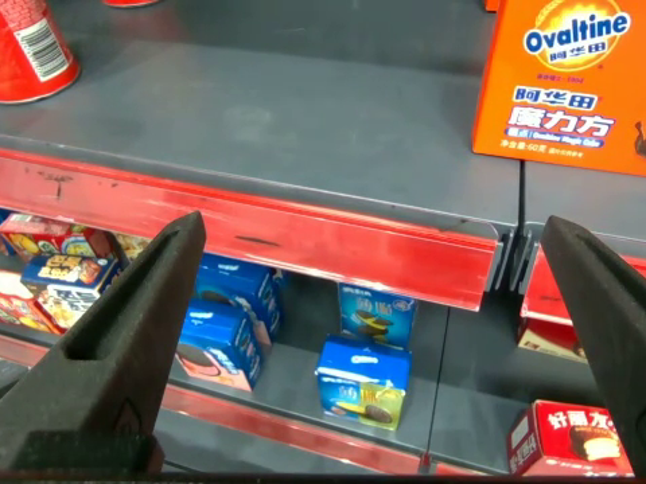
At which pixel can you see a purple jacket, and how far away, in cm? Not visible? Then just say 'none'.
none
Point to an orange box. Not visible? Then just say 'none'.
(590,81)
